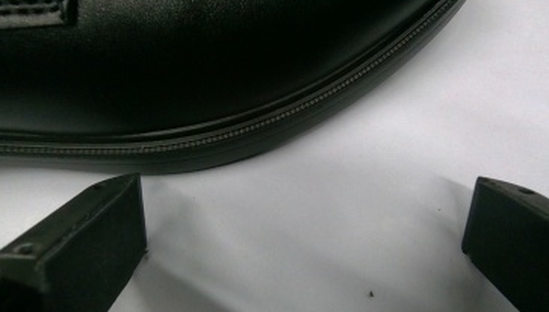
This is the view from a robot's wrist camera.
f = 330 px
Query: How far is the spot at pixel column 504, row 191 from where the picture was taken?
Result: About 7.9 centimetres
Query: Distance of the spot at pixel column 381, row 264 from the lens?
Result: About 11.8 centimetres
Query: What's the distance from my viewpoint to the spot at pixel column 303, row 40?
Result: About 11.8 centimetres
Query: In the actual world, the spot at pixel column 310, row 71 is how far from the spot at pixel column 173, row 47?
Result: About 5.0 centimetres
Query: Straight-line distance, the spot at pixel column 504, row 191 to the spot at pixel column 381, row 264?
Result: About 5.2 centimetres
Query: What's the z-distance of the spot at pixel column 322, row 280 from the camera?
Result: About 11.7 centimetres
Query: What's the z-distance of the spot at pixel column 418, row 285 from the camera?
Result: About 11.6 centimetres
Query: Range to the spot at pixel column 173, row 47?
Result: About 11.4 centimetres
